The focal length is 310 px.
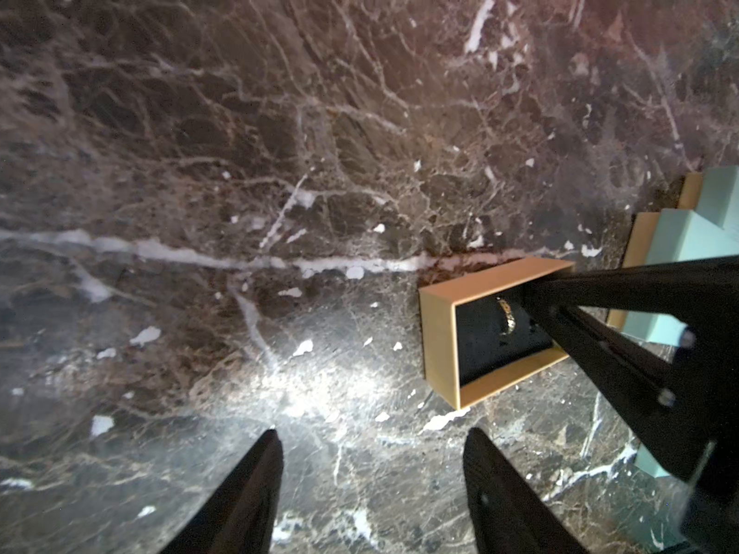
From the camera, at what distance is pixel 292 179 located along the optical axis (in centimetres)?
11.6

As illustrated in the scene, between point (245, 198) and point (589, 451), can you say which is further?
point (589, 451)

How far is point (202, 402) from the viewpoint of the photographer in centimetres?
11.7

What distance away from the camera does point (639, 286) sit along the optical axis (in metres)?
0.110

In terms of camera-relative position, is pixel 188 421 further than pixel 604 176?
No

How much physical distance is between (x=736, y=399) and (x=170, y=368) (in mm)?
173

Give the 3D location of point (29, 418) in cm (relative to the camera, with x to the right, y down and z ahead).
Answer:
(-10.5, 4.1, 9.7)

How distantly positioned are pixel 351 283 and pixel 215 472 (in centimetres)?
8.8

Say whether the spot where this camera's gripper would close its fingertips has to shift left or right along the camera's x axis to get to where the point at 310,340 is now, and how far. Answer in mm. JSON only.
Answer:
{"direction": "left", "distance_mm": 25}

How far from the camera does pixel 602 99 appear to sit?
18.0cm

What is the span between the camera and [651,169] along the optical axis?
0.215 metres

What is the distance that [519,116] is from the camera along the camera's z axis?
0.156 m

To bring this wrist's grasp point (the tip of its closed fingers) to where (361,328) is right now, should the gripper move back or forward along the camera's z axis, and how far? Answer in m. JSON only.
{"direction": "forward", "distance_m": 0.044}

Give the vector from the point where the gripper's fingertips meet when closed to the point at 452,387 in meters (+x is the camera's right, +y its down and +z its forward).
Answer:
(0.037, -0.002, 0.042)

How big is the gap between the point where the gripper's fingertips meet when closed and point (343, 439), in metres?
0.057

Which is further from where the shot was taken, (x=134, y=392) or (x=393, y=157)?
(x=393, y=157)

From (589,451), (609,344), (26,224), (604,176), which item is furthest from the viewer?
(589,451)

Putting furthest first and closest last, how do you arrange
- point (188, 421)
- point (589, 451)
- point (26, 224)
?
point (589, 451), point (188, 421), point (26, 224)

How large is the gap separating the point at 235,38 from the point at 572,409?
0.917ft

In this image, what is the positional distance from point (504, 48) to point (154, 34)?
143mm

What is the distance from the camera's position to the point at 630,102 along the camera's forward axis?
192mm

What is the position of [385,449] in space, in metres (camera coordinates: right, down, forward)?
(0.008, 0.081, 0.159)

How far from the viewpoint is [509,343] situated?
0.168 metres

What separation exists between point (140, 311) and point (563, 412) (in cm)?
25.5

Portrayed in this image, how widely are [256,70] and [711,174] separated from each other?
30.4 centimetres

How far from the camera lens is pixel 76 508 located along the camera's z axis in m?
0.107

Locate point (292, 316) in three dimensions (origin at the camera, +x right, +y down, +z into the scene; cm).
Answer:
(-3.1, 1.5, 12.6)
